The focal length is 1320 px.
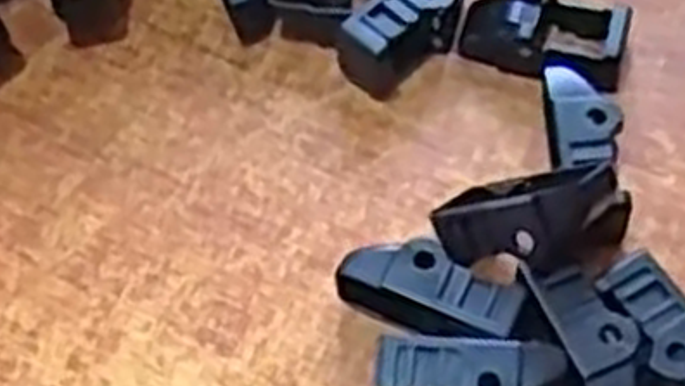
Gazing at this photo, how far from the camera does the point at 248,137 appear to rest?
1.302ft

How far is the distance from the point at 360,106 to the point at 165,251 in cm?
7.4

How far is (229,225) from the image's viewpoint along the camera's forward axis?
0.38 metres

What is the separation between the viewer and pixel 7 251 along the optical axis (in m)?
0.38

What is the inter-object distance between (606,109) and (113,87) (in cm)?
15.1

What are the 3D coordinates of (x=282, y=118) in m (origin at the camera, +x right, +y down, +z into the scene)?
(-0.018, -0.023, 0.399)

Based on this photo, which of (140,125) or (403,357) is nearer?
(403,357)

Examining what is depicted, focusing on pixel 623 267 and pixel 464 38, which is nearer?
pixel 623 267

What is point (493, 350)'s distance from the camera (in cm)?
33.5

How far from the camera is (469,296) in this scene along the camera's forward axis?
1.130 feet

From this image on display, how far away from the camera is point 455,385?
331 mm

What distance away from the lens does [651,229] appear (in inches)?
14.65

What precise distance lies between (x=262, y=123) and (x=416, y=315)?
8.5 centimetres

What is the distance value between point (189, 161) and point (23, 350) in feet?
0.24

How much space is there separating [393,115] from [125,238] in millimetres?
87

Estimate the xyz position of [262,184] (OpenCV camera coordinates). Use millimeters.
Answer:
(-24, -3, 389)

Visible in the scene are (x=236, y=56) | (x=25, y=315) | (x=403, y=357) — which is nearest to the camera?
(x=403, y=357)

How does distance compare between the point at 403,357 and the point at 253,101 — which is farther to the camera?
the point at 253,101

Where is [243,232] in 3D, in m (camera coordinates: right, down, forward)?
(-0.029, 0.011, 0.381)

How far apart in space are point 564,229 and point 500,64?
7.8 cm

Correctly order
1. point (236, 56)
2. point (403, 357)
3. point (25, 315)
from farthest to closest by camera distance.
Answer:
point (236, 56) → point (25, 315) → point (403, 357)

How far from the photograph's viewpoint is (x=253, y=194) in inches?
15.24

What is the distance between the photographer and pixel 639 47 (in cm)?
40.4
